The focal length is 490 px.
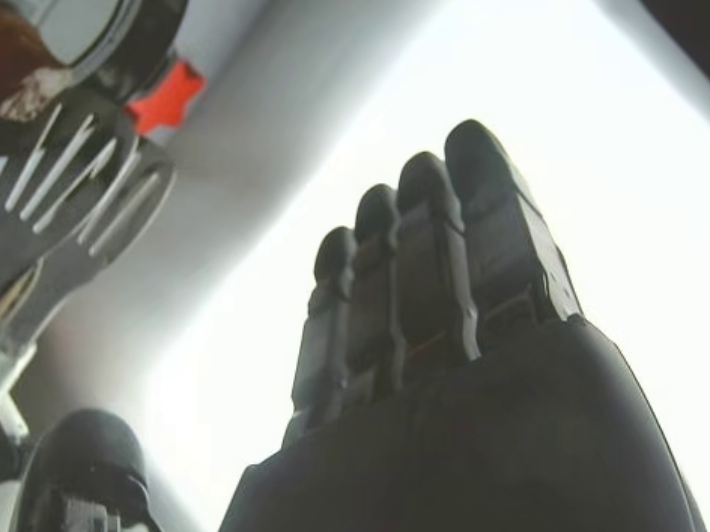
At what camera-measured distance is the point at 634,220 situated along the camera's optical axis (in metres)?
0.395

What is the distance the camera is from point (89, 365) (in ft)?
1.627

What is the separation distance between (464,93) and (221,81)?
0.187 m

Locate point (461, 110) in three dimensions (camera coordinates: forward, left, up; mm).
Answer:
(396, -80, 117)

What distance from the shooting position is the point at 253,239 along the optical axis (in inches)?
17.38

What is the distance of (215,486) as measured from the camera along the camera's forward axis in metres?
0.515

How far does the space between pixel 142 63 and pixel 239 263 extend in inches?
7.47

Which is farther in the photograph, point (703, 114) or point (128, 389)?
point (128, 389)

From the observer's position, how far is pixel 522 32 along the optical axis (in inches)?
14.93

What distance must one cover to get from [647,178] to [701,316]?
12.1 centimetres

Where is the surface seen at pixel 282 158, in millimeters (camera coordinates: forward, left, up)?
(419, 60, 87)

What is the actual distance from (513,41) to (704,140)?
0.156 metres

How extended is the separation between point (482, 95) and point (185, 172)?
24.6 centimetres

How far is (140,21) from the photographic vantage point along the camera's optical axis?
285mm

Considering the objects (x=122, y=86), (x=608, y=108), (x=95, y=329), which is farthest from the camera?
(x=95, y=329)

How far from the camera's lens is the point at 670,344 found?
1.346 ft

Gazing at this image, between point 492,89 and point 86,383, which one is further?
point 86,383

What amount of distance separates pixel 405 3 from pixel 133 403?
0.444 meters

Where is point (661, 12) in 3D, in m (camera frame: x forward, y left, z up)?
(0.368, -0.211, 0.174)

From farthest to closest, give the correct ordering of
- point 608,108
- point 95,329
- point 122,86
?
point 95,329
point 608,108
point 122,86

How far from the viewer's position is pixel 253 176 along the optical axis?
0.426m

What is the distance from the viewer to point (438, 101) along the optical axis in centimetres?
39.5
